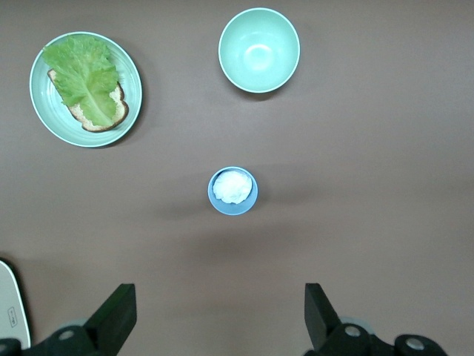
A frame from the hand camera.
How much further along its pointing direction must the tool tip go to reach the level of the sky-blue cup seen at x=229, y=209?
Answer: 36.3 centimeters
